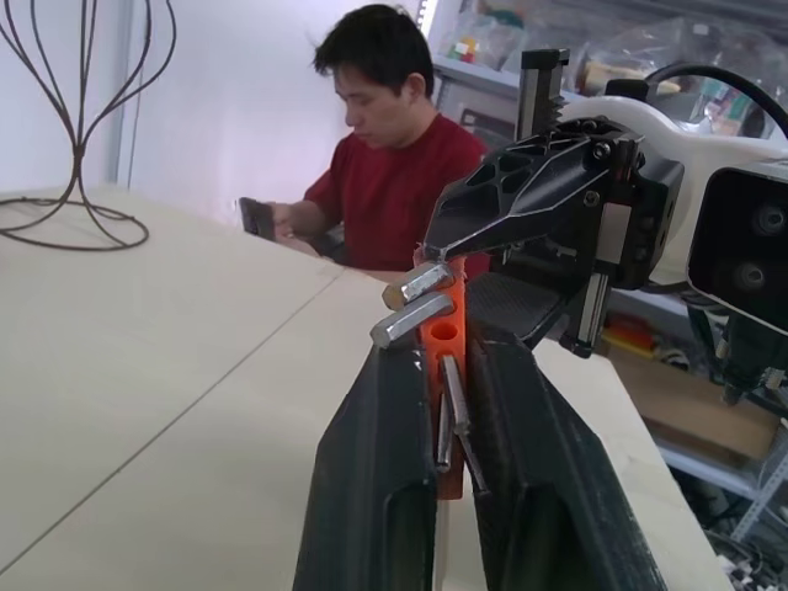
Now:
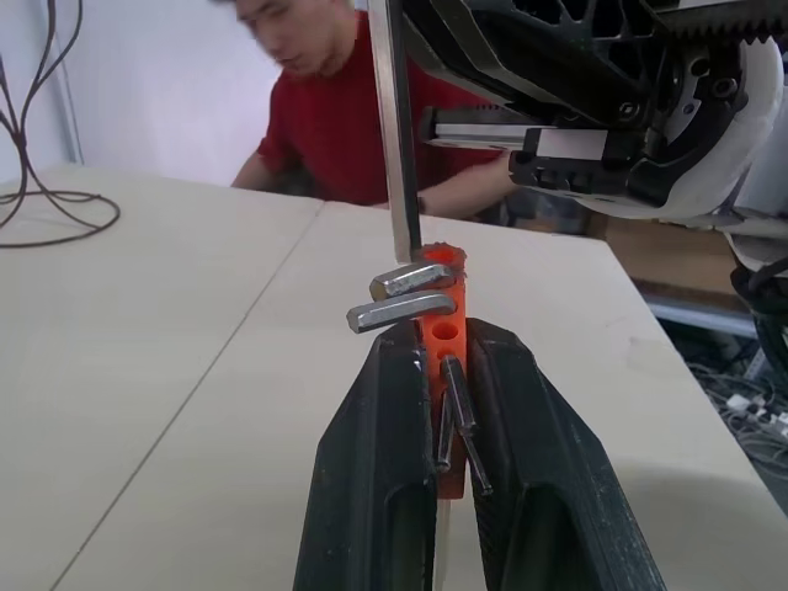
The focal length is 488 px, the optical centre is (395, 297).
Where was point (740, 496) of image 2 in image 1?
out of view
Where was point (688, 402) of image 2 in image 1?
[683, 537]
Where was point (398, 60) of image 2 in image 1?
moved
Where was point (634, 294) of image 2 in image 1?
[635, 418]
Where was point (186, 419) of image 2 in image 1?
[168, 444]
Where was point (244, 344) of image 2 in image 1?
[242, 383]
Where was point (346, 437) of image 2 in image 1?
on the gripper
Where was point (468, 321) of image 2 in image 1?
on the gripper
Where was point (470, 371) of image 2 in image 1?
on the gripper
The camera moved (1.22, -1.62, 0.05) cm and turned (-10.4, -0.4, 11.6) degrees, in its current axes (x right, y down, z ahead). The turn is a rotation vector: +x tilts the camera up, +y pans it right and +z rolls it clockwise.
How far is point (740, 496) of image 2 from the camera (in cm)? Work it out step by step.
Match in image 1: out of view, so can't triangulate
Depth by eye ≈ 29.9 cm
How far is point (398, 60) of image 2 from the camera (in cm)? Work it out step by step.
Match in image 1: it moved, so can't triangulate
Depth by eye ≈ 8.0 cm
